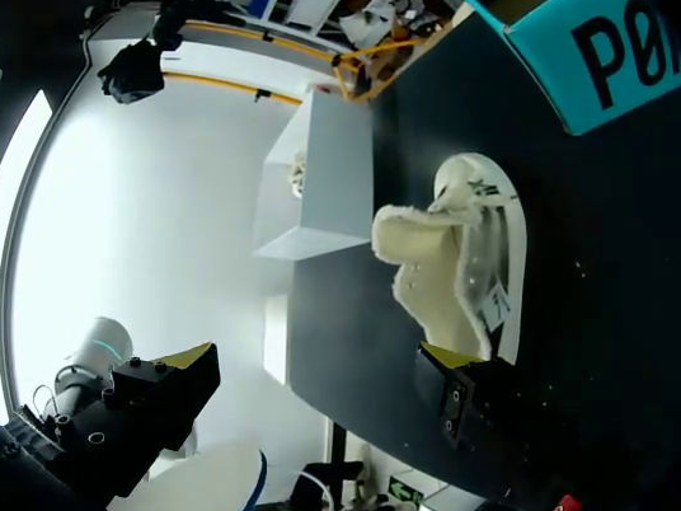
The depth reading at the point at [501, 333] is 20.5 cm.
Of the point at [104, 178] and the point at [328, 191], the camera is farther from the point at [104, 178].
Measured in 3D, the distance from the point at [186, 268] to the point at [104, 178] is 84.7 cm.
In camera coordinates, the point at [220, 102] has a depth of 158.5 cm.
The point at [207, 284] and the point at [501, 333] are 154.8 cm apart.
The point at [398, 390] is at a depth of 36.1 cm.
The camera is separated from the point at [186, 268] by 139.0 cm.
